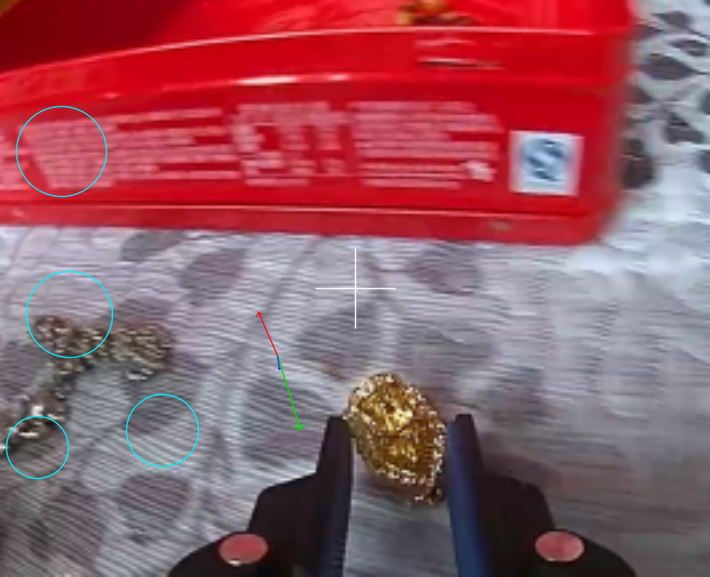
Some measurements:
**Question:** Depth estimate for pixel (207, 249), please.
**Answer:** 19.0 centimeters.

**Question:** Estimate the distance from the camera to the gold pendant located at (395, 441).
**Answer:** 12.3 centimeters.

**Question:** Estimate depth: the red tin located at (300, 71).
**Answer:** 13.9 centimeters.

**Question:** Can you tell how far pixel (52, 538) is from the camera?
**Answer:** 13.3 centimeters.

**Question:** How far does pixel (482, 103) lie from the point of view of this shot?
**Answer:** 13.5 centimeters.

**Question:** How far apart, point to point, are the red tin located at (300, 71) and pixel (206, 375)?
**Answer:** 8.2 centimeters.

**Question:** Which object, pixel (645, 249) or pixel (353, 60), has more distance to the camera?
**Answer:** Pixel (645, 249).

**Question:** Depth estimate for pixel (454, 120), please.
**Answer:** 14.1 centimeters.

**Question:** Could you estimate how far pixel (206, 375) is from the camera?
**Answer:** 15.9 centimeters.

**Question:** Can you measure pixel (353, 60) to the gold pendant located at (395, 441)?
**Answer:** 8.5 centimeters.

